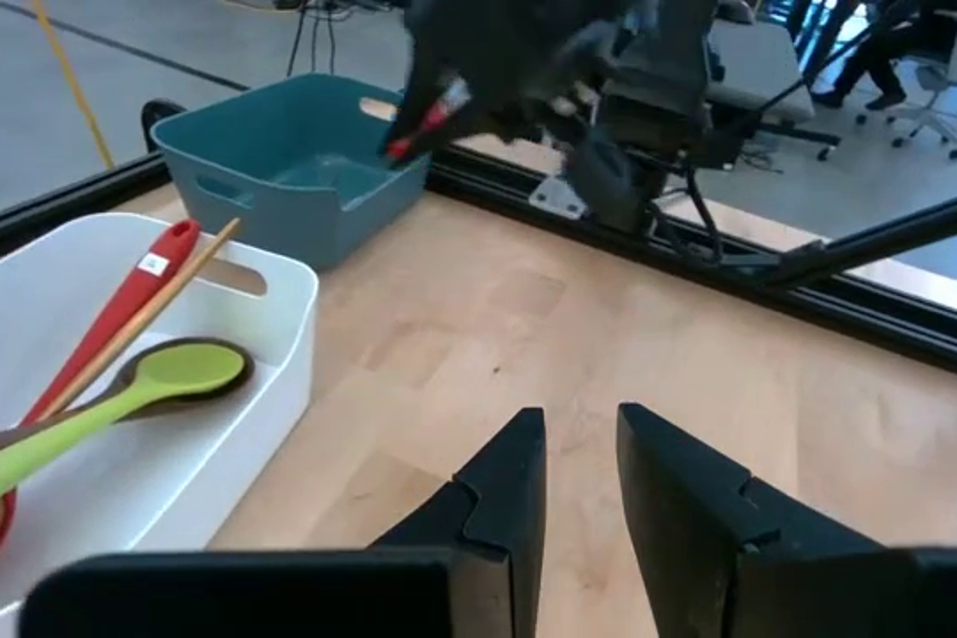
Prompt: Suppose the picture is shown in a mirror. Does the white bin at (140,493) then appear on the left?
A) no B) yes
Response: A) no

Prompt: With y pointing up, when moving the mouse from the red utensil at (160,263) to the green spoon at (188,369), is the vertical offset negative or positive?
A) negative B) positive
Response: A) negative

